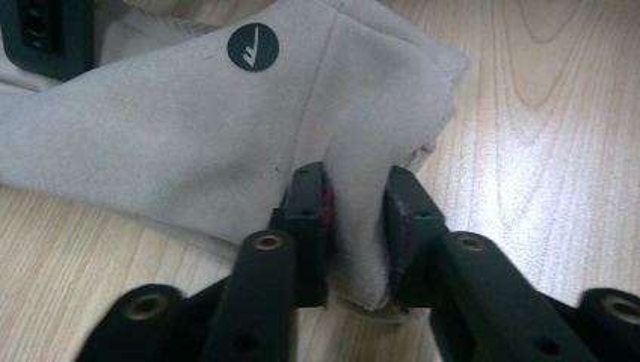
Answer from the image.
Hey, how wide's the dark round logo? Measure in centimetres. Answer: 1.4 centimetres
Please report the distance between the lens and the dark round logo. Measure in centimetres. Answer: 9.1 centimetres
